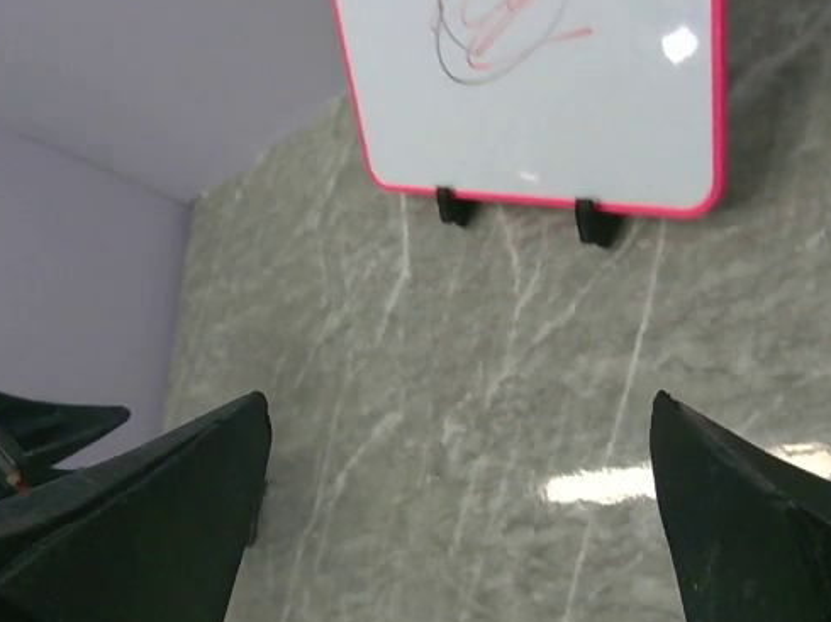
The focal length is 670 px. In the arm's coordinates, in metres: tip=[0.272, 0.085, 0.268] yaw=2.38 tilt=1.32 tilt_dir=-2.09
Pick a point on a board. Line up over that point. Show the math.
Board: at (531, 63)
Spot straight below the gripper: (828, 501)
Error right in the picture ≈ -0.109 m
Error up in the picture ≈ 0.278 m
Picture right, in the arm's axes = (cos(yaw), sin(yaw)) = (cos(2.38), sin(2.38)) = (-0.724, 0.690)
Picture up, in the arm's axes = (-sin(yaw), cos(yaw)) = (-0.690, -0.724)
Move = error right × picture right + error up × picture up = -0.109 × (-0.724, 0.690) + 0.278 × (-0.690, -0.724) = (-0.113, -0.276) m
New position = tip + move = (0.272, 0.085) + (-0.113, -0.276) = (0.159, -0.191) m
Length of the move = √((-0.113)² + (-0.276)²) = 0.298 m
Lined up already (within 0.02 m)? 0.298 ≥ 0.02, so no
